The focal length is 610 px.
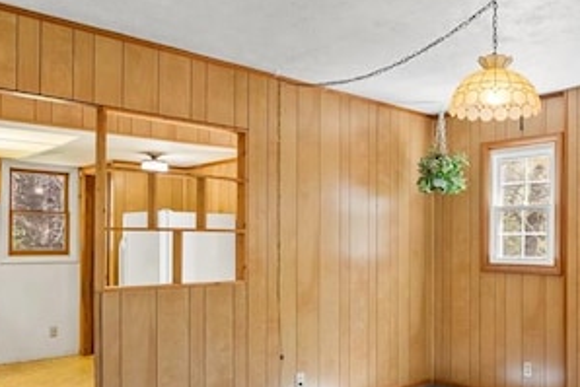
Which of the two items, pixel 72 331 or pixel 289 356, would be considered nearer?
pixel 289 356

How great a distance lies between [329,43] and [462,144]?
6.78ft

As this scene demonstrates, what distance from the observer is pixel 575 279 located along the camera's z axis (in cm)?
429

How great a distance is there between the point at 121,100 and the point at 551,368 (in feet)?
11.8

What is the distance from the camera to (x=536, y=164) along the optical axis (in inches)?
190

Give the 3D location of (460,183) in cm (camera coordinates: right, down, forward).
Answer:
(140, -8, 484)

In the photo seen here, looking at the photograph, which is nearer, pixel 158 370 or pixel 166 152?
pixel 158 370

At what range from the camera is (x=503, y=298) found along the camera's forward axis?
485cm

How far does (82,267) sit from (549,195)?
204 inches

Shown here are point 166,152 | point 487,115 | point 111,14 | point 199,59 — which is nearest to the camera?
point 487,115

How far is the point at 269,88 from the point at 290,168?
0.58 meters

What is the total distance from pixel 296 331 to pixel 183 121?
1.67m

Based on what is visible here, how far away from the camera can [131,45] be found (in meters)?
3.84

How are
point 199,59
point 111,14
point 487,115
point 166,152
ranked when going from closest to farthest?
point 487,115, point 111,14, point 199,59, point 166,152

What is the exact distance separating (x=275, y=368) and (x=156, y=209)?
9.66 feet

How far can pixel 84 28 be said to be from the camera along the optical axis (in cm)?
366

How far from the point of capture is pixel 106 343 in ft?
11.9

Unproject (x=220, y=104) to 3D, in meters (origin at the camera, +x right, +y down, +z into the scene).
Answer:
(-0.42, -0.57, 4.20)

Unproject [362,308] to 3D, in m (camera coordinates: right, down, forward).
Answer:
(0.60, 0.94, 4.89)

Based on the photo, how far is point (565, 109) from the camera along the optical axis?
4.49 metres

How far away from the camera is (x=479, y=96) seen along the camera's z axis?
2.57m

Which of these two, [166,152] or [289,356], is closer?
[289,356]

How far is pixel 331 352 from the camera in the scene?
4.66 meters
